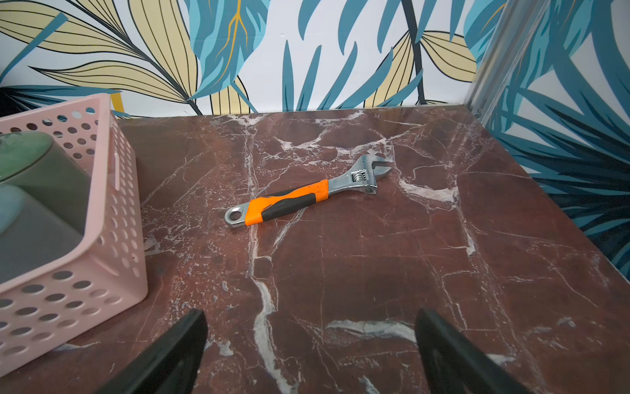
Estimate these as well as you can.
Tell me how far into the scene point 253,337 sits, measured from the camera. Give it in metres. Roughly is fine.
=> 0.17
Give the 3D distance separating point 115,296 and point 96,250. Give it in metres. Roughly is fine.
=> 0.05
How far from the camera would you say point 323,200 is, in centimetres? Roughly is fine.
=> 26
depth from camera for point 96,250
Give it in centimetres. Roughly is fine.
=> 14
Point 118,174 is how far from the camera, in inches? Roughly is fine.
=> 9
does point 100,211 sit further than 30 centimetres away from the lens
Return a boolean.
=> false
